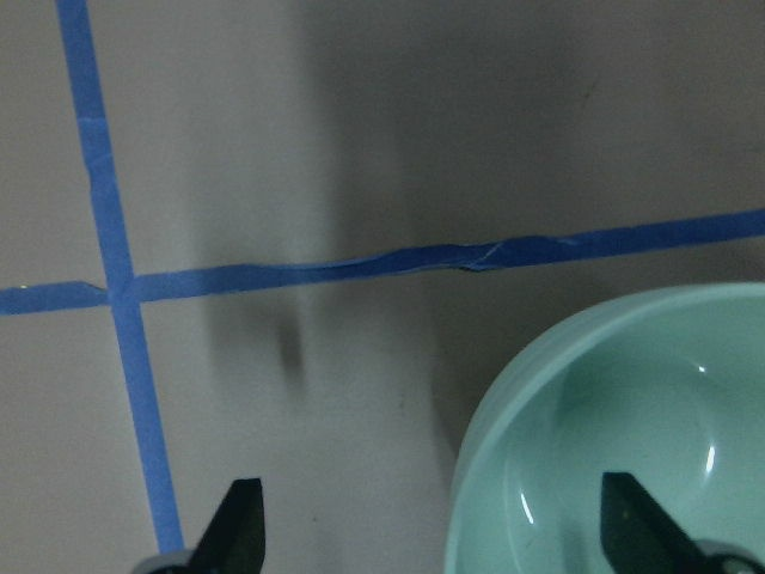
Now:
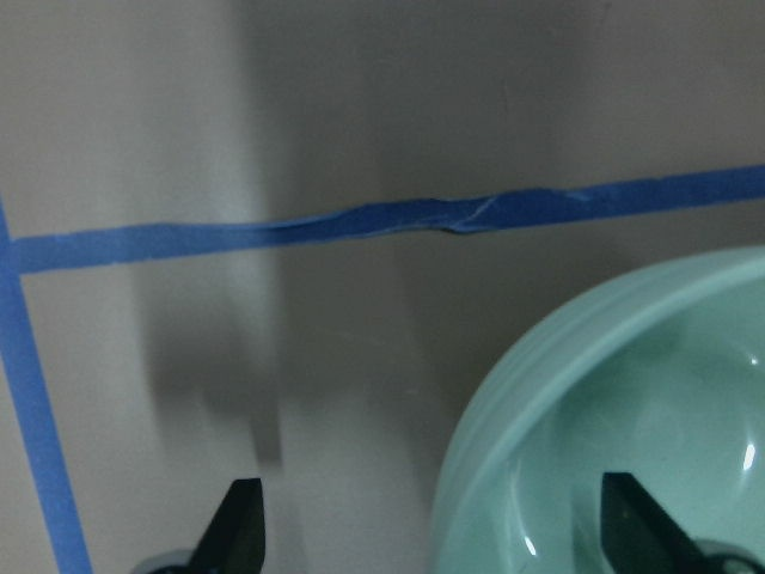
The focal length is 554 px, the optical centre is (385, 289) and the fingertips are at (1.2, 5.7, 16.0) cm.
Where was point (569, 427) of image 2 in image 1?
[560, 425]
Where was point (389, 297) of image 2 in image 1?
[417, 320]
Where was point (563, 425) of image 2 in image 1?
[557, 424]
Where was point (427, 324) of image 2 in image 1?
[447, 341]
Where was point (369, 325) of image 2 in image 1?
[402, 342]
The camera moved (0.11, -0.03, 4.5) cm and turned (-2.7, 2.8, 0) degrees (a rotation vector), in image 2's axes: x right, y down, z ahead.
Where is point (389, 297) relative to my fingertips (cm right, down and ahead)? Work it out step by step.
Same point in image 1: (417, 320)
Lens distortion: small
Corrected for the turn = (417, 320) rotated by (2.7, -2.8, 0) degrees = (390, 294)
Parallax in y = 294 − 297 = -3 px, too small to triangulate
Depth by eye ≈ 16.1 cm
Right of the camera = (x − centre x) × depth / focal length = (389 − 385) × 16.1 / 554 = 0.1 cm
Down from the camera = (y − centre y) × depth / focal length = (297 − 289) × 16.1 / 554 = 0.2 cm
From the fingertips = (right, down, depth) − fingertips = (0.1, 0.2, 16.1) − (1.2, 5.7, 16.0) = (-1.1, -5.5, 0.1) cm
Between the fingers? no
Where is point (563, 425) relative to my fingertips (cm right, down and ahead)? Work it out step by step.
Same point in image 1: (557, 424)
Lens distortion: small
Corrected for the turn = (557, 424) rotated by (2.7, -2.8, 0) degrees = (526, 395)
Parallax in x = 526 − 563 = -37 px
Pixels from centre = 526 − 385 = 141 px
Depth = (focal length × move right − pixels from centre × move ahead) / parallax = (554 × 0.11 − 141 × 4.5) / (-37) = (60.94 − 634.5) / (-37) = -573.56 / (-37) = 15.5 cm
Right of the camera = (x − centre x) × depth / focal length = (563 − 385) × 15.5 / 554 = 5.0 cm
Down from the camera = (y − centre y) × depth / focal length = (425 − 289) × 15.5 / 554 = 3.8 cm
From the fingertips = (right, down, depth) − fingertips = (5.0, 3.8, 15.5) − (1.2, 5.7, 16.0) = (3.8, -1.9, -0.5) cm
Between the fingers? no
